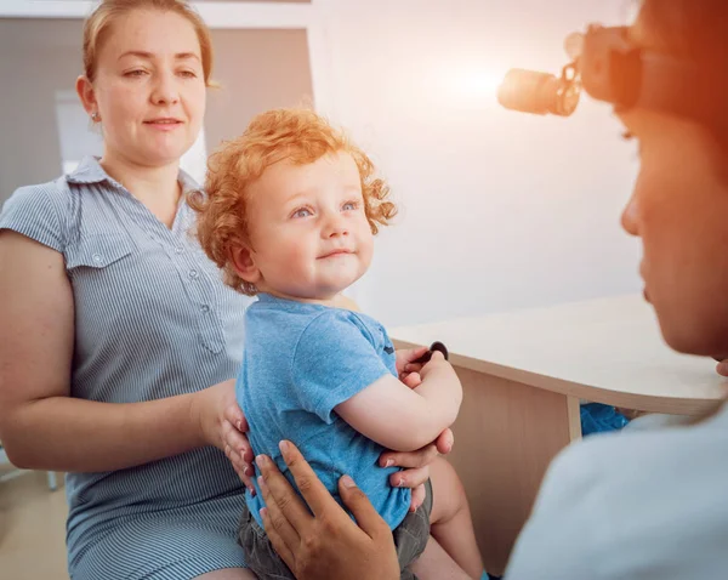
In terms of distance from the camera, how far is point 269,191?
58 centimetres

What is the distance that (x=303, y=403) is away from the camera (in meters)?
0.53

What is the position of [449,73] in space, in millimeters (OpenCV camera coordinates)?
(212, -536, 1705)

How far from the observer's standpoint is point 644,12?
20 centimetres

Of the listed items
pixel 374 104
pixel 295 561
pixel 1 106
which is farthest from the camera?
pixel 374 104

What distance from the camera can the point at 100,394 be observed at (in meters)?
0.74

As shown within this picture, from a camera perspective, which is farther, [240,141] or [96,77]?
[96,77]

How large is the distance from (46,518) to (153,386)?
2.64 ft

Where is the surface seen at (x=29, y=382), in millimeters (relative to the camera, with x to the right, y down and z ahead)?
(-337, 93, 694)

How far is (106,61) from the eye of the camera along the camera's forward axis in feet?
2.56

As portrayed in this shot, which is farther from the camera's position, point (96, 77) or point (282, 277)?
point (96, 77)

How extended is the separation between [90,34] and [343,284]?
0.46 meters

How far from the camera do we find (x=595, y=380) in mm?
653

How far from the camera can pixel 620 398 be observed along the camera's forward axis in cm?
61

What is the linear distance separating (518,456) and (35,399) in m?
0.54

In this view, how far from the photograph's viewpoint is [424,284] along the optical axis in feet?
5.83

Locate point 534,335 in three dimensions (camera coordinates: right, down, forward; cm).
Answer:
(22, 6, 91)

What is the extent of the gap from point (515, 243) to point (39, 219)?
1.34 m

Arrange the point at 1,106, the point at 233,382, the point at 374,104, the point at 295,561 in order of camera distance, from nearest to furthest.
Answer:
the point at 295,561, the point at 233,382, the point at 1,106, the point at 374,104

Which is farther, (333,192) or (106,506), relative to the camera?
(106,506)

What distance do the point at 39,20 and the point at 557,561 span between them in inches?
57.8

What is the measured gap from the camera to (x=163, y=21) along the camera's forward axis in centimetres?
79

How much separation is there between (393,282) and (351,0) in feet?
2.25
